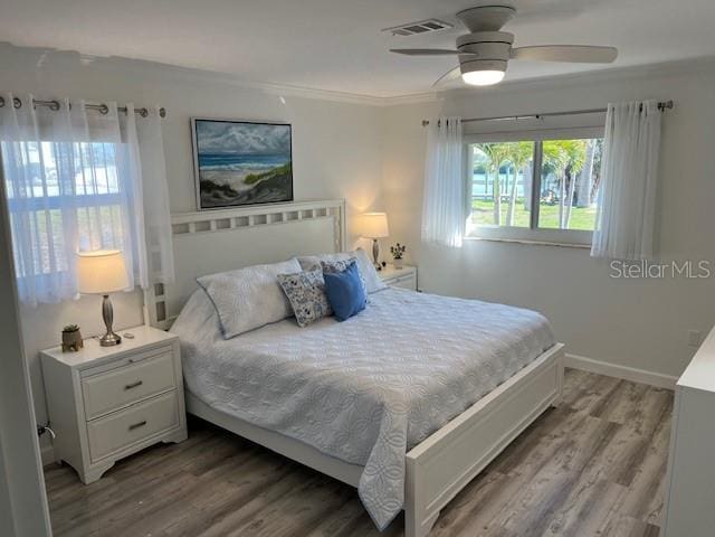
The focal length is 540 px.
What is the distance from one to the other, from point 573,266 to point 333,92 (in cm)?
252

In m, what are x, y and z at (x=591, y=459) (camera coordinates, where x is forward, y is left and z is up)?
(3.18, -1.37, -1.12)

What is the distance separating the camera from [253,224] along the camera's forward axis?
4.19 metres

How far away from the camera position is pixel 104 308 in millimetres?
3139

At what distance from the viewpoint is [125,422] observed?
312 centimetres

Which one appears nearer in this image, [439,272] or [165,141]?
[165,141]

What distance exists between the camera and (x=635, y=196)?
397 cm

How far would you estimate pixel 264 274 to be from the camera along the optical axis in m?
3.74

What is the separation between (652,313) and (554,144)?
60.4 inches

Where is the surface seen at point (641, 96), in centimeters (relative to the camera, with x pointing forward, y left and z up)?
(393, -206, 124)

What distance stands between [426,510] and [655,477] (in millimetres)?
1399

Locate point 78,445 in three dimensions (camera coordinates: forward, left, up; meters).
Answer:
(2.95, 1.52, -0.97)

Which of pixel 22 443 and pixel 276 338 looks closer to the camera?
pixel 22 443

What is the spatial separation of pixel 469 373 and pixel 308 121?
271 cm

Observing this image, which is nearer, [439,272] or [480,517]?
[480,517]

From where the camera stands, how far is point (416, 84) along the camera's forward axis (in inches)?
172

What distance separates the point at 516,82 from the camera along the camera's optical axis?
14.4 feet

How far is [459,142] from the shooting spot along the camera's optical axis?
15.9 ft

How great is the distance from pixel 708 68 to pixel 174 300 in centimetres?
393

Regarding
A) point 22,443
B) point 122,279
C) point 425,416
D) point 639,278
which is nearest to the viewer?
point 22,443

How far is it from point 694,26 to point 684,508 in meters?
2.23

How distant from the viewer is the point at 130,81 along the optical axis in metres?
3.38

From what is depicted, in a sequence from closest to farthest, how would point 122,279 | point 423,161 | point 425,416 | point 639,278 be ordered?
point 425,416
point 122,279
point 639,278
point 423,161
